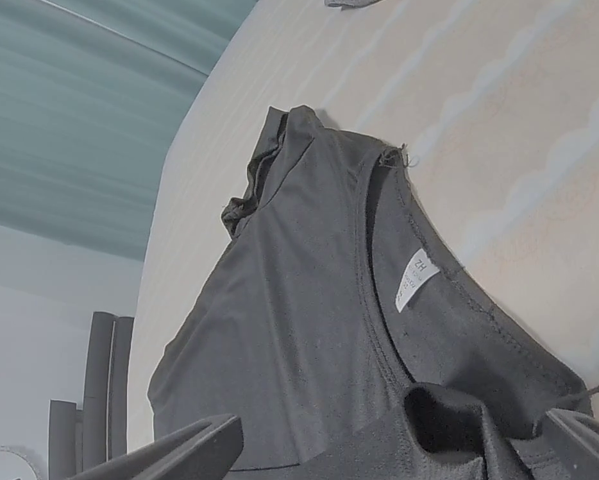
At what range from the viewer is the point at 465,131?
0.173m

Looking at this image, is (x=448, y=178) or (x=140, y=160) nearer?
(x=448, y=178)

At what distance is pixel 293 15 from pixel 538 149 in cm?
58.8

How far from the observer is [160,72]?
153.1cm

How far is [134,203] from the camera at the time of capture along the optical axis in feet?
7.311

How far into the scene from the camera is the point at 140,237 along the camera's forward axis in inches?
98.13

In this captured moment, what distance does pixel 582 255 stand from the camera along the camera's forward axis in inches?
4.07

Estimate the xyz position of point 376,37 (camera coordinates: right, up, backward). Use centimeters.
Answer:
(6.5, 19.6, -28.7)

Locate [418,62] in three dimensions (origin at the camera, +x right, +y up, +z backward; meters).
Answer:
(0.085, 0.137, -0.225)

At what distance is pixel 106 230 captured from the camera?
7.774ft

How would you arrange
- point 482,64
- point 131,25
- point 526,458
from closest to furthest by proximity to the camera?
point 526,458, point 482,64, point 131,25

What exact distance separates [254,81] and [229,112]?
0.321ft

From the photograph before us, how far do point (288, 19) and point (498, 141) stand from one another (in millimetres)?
570

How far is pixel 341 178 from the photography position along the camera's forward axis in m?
0.250

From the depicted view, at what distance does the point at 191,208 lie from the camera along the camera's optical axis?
0.696 m

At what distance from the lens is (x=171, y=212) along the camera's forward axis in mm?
898

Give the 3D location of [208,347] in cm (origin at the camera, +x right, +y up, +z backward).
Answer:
(-11.4, -12.7, -39.6)

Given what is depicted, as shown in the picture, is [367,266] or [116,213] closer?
[367,266]

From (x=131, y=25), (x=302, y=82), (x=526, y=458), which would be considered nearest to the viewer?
(x=526, y=458)

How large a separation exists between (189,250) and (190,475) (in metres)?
0.567

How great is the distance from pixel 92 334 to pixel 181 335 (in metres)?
2.118

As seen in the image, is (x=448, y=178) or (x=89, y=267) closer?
(x=448, y=178)

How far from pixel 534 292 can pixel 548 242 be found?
24mm
